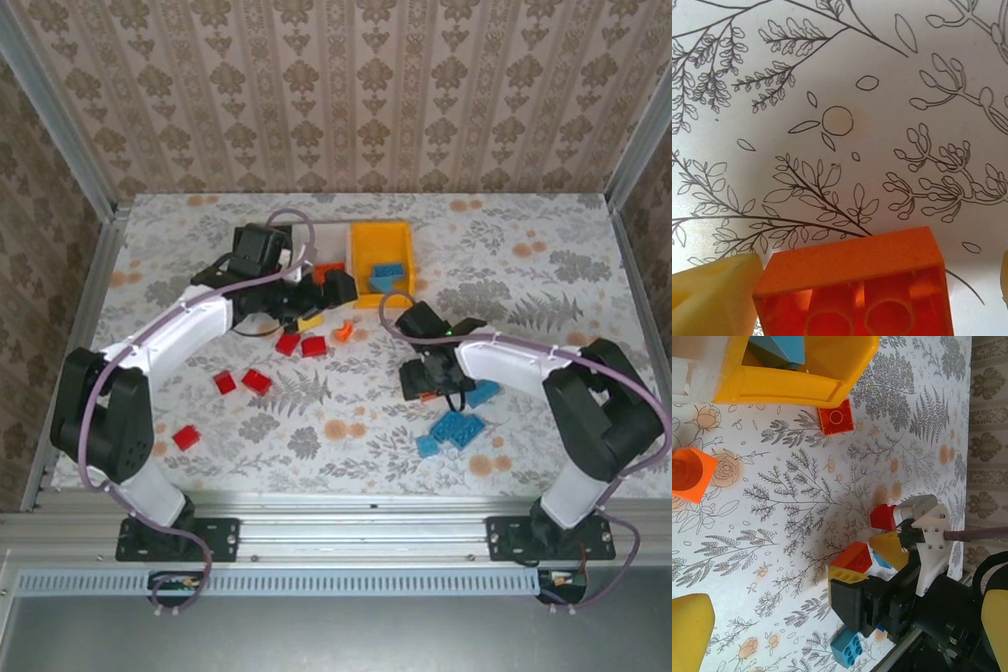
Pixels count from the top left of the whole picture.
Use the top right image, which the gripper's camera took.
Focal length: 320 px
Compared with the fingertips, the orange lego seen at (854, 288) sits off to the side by 0.8 centimetres to the left.
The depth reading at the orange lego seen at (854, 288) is 8.4 centimetres.
